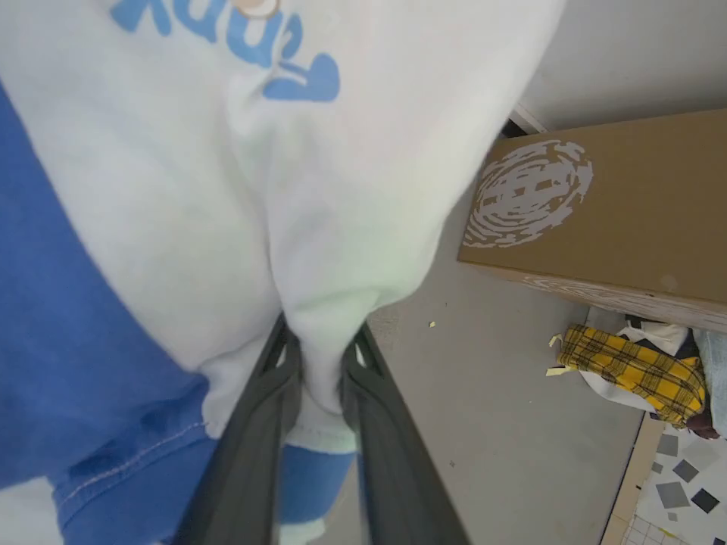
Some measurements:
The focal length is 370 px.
[request] Give the depth of the spot at pixel x=538, y=228 relative to the camera. No need to be exact.
[reply] 0.66 meters from the camera.
[request] What is the depth value of the brown cardboard box at x=656, y=212? No need to be exact.
[reply] 0.55 meters, roughly.
[request] From where this photo was taken, how far away is the spot at pixel x=480, y=266? No need to be exact.
[reply] Roughly 0.74 meters.
[request] How much distance lies between the spot at pixel x=538, y=228 and the brown cardboard box at x=656, y=212, point to point? No need to be exact.
[reply] Just about 0.16 meters.
